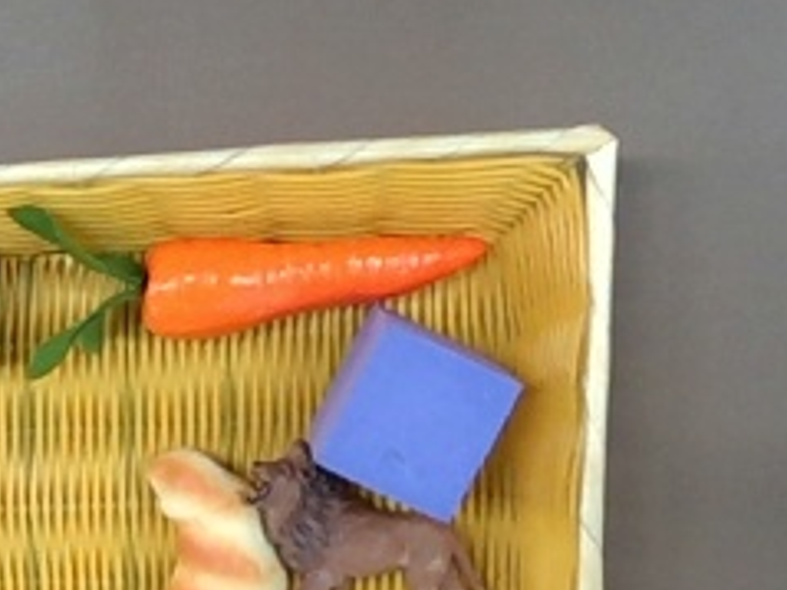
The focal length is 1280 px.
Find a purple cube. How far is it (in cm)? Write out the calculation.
Location: (413, 413)
Edges: (338, 378), (489, 454)
Size in pixels = sqrt((489 - 338)^2 + (454 - 378)^2) = 169 px
Physical size: about 6.5 cm
Depth = focal length * physical size / size in pixels = 1280 * 6.5 / 169 = 49.2 cm
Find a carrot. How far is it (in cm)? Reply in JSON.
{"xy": [202, 288], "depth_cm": 51.7}
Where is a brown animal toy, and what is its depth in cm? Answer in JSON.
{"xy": [334, 538], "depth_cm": 53.3}
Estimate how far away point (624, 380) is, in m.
0.542
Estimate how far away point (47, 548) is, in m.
0.575
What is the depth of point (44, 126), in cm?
54.6
